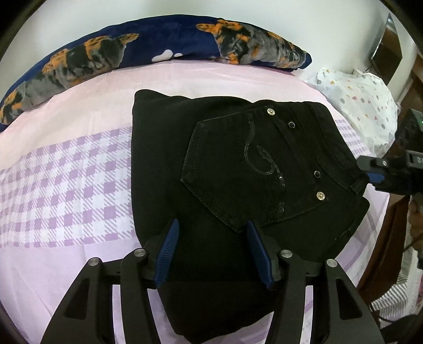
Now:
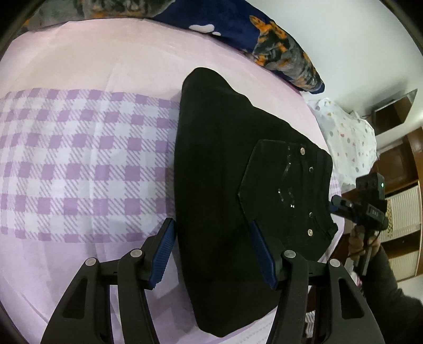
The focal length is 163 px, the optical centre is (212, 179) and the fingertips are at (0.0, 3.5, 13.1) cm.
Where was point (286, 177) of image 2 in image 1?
[254, 143]
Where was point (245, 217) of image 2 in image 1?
[198, 200]
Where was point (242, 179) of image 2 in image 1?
[182, 165]
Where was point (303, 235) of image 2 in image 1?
[310, 201]
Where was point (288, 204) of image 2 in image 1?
[267, 172]
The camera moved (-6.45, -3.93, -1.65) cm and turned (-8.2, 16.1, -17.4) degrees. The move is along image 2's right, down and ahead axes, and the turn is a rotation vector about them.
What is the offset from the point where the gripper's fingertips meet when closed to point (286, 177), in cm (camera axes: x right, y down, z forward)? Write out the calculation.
Match in image 1: (254, 143)
Lens distortion: small
Corrected for the turn = (254, 143) rotated by (8.2, -16.1, 17.4) degrees = (221, 127)
Shift in x = 221 − 286 = -65 px
Pixels from centre = 221 − 212 = 9 px
Depth = (focal length × move right − pixels from centre × move ahead) ÷ shift = (163 × (-6.45) − 9 × (-1.65)) ÷ (-65) = (-1051.35 − (-14.85)) ÷ (-65) = -1036.5 ÷ (-65) = 15.9 cm
Right of the camera ≈ 7.9 cm
Down from the camera ≈ -0.2 cm
Offset = (right, down, depth) − fingertips = (7.9, -0.2, 15.9) − (0.0, 3.5, 13.1) = (7.9, -3.7, 2.8) cm
Is that point where the fingertips would close? no
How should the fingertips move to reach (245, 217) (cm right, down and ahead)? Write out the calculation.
Match in image 1: (198, 200)
Lens distortion: small
Corrected for the turn = (198, 200) rotated by (8.2, -16.1, 17.4) degrees = (148, 165)
Shift in x = 148 − 245 = -97 px
Pixels from centre = 148 − 212 = -64 px
Depth = (focal length × move right − pixels from centre × move ahead) ÷ shift = (163 × (-6.45) − (-64) × (-1.65)) ÷ (-97) = (-1051.35 − 105.6) ÷ (-97) = -1156.95 ÷ (-97) = 11.9 cm
Right of the camera = (x − centre x) × depth ÷ focal length = (245 − 212) × 11.9 ÷ 163 = 2.4 cm
Down from the camera = (y − centre y) × depth ÷ focal length = (217 − 179) × 11.9 ÷ 163 = 2.8 cm
Offset = (right, down, depth) − fingertips = (2.4, 2.8, 11.9) − (0.0, 3.5, 13.1) = (2.4, -0.7, -1.2) cm
Is that point where the fingertips would close? maybe
